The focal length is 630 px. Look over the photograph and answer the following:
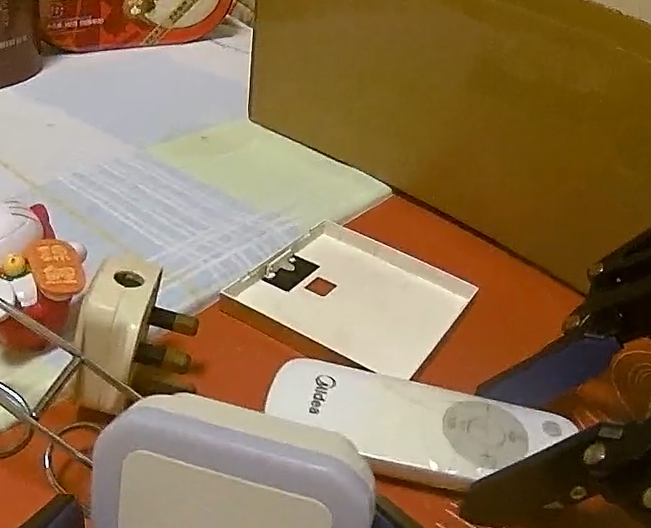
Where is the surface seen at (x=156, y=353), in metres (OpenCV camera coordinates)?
(-0.054, 0.028, 0.195)

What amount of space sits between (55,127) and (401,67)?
0.230 metres

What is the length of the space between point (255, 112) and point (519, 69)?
0.199 m

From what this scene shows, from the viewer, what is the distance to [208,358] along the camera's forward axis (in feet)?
0.776

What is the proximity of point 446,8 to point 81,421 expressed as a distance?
261mm

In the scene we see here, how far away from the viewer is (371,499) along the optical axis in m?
0.123

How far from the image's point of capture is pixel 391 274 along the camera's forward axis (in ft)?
0.997

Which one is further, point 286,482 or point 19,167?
point 19,167

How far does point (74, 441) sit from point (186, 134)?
0.838 feet

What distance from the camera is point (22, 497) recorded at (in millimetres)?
169

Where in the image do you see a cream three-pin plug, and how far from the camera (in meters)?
[119,335], 0.179 meters

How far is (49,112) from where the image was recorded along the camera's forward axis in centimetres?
41.3

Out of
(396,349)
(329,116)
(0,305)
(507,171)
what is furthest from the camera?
(329,116)

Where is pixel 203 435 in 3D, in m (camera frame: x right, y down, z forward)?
(-0.025, 0.035, 0.124)

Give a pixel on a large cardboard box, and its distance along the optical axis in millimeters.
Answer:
(493, 100), 310 millimeters

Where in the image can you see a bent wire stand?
[6, 392]

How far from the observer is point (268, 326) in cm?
25.7

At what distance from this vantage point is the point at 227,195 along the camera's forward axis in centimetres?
34.1

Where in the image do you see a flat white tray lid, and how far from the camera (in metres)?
[350,297], 0.282 metres

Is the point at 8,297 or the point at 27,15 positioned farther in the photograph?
the point at 27,15

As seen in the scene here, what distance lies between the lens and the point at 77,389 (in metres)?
0.192
